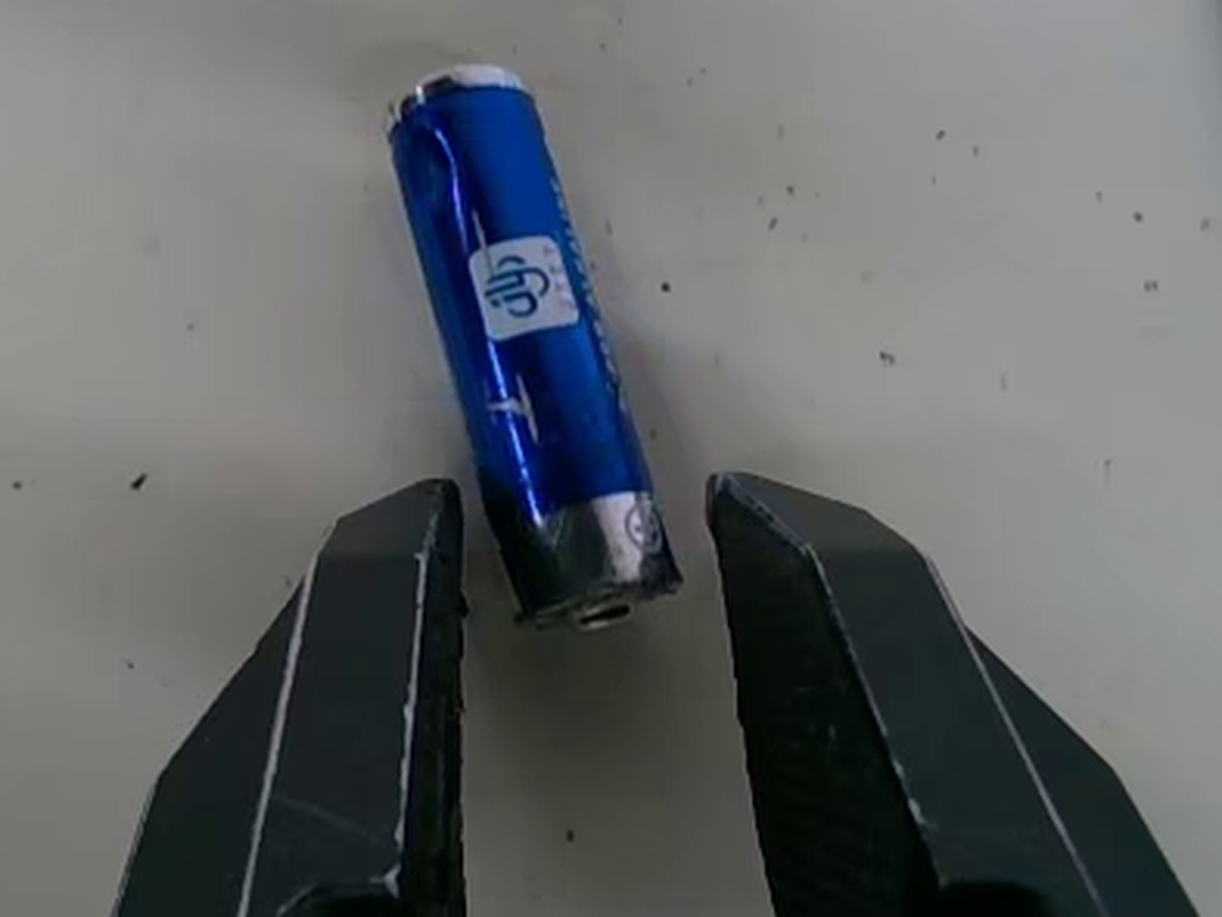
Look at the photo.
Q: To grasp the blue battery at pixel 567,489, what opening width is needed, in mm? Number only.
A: 13
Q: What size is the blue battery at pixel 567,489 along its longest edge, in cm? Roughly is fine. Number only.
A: 5
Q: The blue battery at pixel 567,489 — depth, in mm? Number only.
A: 95
